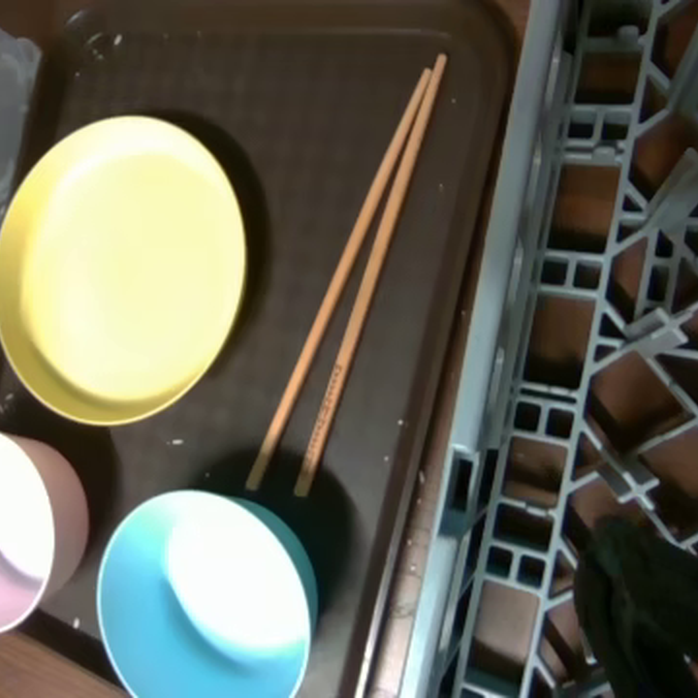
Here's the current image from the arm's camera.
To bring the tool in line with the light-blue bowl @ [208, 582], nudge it left.
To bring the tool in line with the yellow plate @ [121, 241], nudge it left.
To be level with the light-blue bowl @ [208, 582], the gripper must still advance 192mm.
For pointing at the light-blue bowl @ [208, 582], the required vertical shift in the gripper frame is down.
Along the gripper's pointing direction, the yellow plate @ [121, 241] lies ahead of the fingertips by 313mm.
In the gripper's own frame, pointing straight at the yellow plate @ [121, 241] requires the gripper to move down.
